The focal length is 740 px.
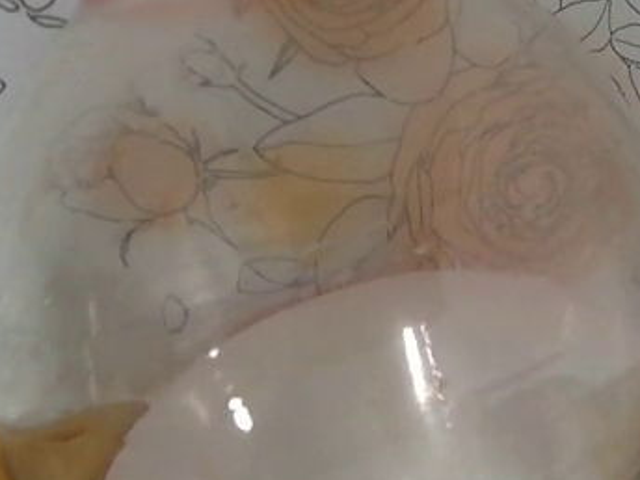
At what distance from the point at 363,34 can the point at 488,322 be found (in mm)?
39

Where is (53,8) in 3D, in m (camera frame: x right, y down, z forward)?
(-0.032, -0.028, 0.088)

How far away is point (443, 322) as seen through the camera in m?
0.08

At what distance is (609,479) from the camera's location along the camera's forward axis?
7.7 cm

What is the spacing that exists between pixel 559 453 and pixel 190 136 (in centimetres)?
5.5

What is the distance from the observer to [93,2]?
0.09 metres

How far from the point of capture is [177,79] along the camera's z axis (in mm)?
90

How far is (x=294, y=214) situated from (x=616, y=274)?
0.170 feet

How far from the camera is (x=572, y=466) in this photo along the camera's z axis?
7.5cm

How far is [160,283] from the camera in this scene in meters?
0.09

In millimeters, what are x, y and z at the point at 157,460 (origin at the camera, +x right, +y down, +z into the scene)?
(-15, 20, 72)

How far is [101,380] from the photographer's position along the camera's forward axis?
0.294 feet

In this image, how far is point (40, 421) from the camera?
92mm

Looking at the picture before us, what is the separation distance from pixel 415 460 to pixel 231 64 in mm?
50

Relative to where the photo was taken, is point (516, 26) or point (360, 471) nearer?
point (360, 471)

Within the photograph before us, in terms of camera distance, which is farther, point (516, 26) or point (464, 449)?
point (516, 26)

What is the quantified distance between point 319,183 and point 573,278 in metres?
0.04

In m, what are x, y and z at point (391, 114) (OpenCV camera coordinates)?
(0.009, -0.017, 0.095)

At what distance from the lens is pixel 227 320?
0.09 metres
